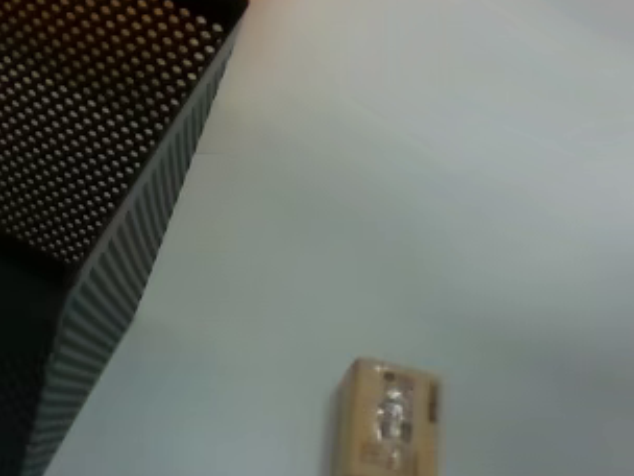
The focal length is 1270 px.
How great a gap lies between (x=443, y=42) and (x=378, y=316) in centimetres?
10.4

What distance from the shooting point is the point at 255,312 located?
323 millimetres

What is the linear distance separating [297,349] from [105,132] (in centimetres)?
8.1

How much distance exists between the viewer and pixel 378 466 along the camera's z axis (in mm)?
292

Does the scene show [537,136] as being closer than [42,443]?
No

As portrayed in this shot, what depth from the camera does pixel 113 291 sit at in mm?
242

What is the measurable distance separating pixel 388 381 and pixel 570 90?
0.449 feet

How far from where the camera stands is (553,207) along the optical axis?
0.37 metres

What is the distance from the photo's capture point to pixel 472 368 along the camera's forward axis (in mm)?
332

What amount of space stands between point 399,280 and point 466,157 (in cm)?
5.1

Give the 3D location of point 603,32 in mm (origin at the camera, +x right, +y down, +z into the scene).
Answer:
(89, -64, 419)

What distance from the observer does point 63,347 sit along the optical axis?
0.21m

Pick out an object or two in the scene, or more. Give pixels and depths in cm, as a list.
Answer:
- eraser (388,433): 29.7 cm

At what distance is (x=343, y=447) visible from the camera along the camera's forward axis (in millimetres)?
299

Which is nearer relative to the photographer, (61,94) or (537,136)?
(61,94)

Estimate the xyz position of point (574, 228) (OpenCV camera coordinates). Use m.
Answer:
(0.072, -0.002, 0.369)

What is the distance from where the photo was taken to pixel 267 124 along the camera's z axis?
361mm

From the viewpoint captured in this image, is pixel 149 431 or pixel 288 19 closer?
pixel 149 431
